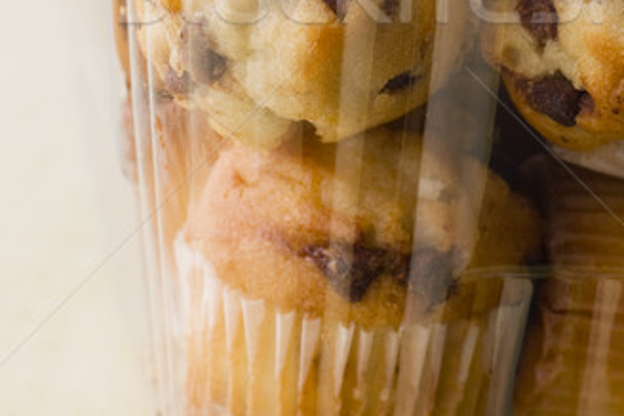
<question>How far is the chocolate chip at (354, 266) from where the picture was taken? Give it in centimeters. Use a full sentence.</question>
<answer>From where the picture was taken, the chocolate chip at (354, 266) is about 23.6 cm away.</answer>
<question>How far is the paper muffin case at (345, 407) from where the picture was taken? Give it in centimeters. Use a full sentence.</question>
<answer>From where the picture was taken, the paper muffin case at (345, 407) is about 24.5 cm away.</answer>
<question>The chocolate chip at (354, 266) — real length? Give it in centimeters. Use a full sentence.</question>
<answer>Based on the photo, the length of the chocolate chip at (354, 266) is estimated at 1.3 cm.</answer>
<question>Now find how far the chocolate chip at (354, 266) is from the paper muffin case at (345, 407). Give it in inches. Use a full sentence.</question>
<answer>Between the paper muffin case at (345, 407) and the chocolate chip at (354, 266), the distance is 0.8 in.</answer>
